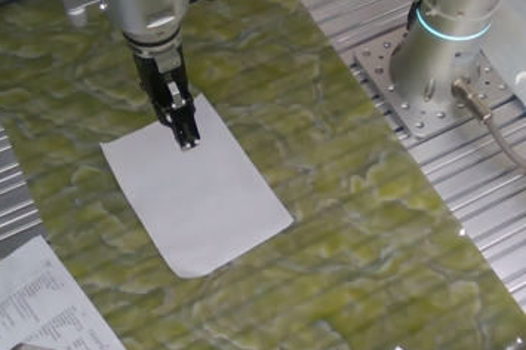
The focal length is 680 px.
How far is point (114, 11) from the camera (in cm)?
72.7
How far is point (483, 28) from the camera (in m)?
1.09
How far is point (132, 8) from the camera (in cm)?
71.4
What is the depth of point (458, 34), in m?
1.08
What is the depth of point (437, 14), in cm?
106.3
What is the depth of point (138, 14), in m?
0.72
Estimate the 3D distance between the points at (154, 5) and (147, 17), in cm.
1.8
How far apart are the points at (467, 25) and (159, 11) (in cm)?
54.0
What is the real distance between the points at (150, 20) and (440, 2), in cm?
50.1
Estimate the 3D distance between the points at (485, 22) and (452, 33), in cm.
5.3
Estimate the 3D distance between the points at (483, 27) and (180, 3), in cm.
55.1
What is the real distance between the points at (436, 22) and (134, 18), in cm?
53.6
